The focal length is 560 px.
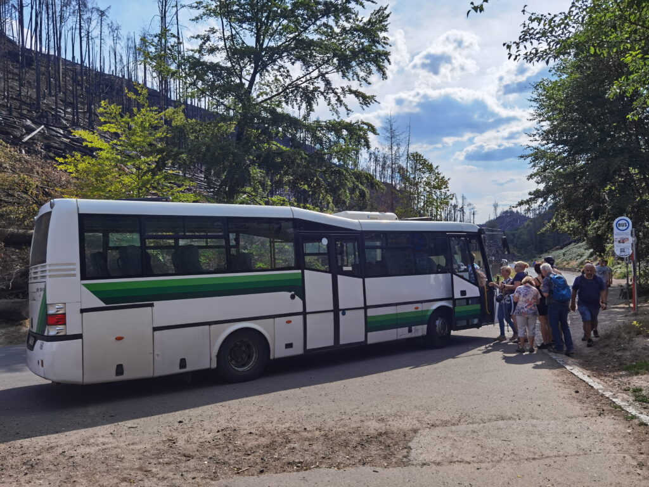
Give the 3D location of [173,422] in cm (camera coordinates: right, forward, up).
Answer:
(-185, 689, -219)

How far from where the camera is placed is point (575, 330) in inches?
604

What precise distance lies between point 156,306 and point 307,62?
18.5m

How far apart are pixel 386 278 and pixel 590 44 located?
8792mm

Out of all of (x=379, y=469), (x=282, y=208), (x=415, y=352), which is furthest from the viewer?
(x=415, y=352)

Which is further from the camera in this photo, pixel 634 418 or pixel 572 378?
pixel 572 378

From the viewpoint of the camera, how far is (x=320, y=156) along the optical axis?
2281 cm

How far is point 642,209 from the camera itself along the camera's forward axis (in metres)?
21.9

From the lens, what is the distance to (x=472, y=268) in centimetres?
1415

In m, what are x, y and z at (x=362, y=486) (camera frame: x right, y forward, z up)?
(0.33, 4.80, -2.06)

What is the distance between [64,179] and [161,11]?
22430 millimetres

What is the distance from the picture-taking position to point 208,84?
22.7 metres

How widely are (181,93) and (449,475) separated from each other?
21.9 m

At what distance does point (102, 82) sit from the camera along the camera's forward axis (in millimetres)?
68125

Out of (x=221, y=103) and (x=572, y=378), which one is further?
(x=221, y=103)

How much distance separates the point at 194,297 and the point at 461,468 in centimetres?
521

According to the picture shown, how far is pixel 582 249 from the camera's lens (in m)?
64.5

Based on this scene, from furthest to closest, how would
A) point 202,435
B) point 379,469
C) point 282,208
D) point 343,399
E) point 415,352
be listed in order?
point 415,352 → point 282,208 → point 343,399 → point 202,435 → point 379,469

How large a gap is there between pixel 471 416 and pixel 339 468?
7.62 ft

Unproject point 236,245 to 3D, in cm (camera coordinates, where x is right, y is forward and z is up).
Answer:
(-150, 962, -3)

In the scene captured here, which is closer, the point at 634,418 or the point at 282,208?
the point at 634,418

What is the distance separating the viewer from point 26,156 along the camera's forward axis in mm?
22062

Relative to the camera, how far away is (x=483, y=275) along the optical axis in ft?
46.9
